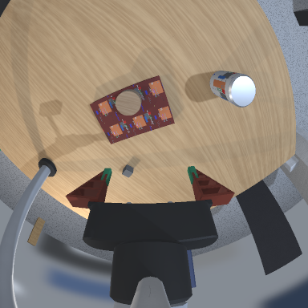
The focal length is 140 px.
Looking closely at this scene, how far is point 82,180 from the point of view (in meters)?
0.512

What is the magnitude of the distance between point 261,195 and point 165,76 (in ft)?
4.443

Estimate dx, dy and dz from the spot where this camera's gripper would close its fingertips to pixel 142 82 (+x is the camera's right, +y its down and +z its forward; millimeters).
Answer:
(-22, -186, 138)

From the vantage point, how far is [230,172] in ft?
1.652

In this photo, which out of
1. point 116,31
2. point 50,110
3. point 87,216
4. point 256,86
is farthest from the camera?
point 87,216

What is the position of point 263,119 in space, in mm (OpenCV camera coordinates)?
(382, -121, 371)

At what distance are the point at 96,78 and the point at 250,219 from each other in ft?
4.721

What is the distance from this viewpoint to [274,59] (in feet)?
0.817

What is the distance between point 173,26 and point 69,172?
1.972ft

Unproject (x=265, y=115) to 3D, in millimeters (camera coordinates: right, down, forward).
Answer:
(389, -134, 362)

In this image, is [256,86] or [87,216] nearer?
[256,86]

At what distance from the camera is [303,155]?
26.60 inches

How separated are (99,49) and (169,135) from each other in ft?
1.015

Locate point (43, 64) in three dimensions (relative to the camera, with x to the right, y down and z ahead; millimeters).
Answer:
(-318, -261, 254)

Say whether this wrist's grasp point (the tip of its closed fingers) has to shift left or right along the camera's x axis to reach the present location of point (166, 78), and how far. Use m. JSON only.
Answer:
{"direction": "right", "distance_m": 0.037}

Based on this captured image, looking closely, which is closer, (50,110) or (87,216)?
(50,110)

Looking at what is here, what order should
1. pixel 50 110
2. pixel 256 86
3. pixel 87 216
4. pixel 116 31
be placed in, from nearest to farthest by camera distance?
pixel 116 31, pixel 256 86, pixel 50 110, pixel 87 216

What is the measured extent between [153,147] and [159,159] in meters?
0.050

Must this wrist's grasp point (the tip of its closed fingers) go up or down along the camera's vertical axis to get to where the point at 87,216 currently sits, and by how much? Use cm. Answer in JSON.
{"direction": "down", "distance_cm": 34.7}

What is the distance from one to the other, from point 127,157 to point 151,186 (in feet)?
0.525

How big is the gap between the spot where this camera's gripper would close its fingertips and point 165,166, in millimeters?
317

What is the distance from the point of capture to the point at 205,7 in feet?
0.627

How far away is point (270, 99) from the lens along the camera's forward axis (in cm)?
32.9

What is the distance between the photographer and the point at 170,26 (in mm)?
233

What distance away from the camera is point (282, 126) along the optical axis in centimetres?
38.3

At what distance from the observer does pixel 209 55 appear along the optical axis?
10.81 inches
